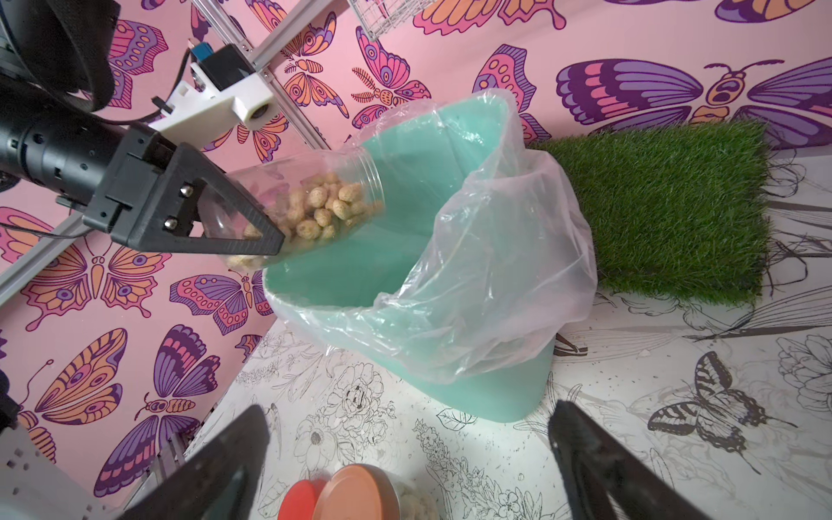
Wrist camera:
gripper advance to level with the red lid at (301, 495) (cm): 14.6
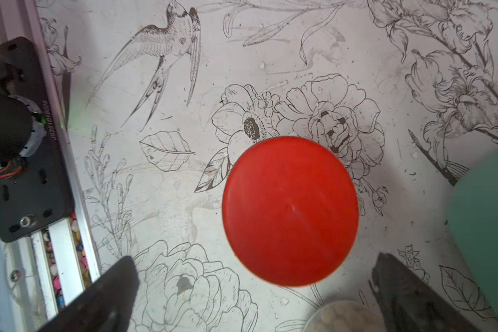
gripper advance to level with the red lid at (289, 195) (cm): 2.7
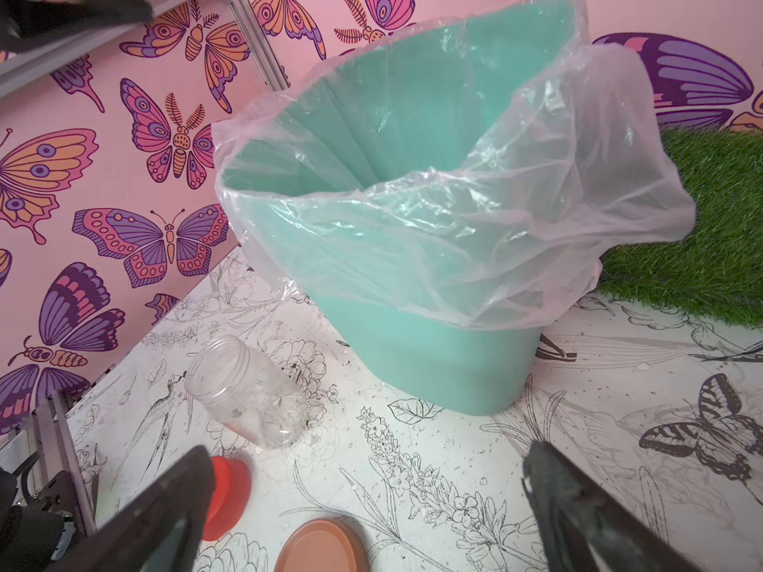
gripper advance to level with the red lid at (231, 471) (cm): 16.0
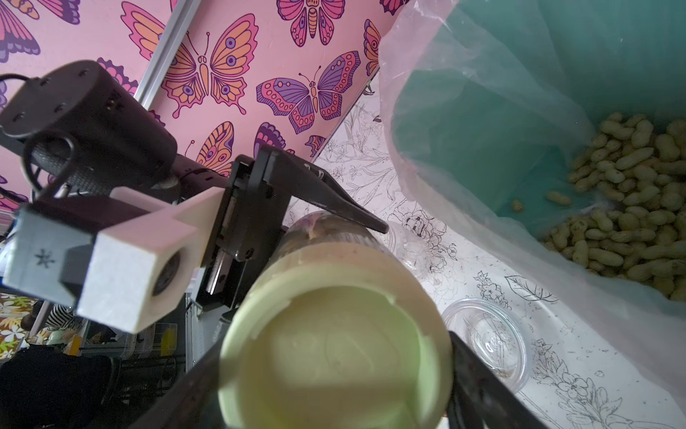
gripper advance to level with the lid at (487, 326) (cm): 16.0
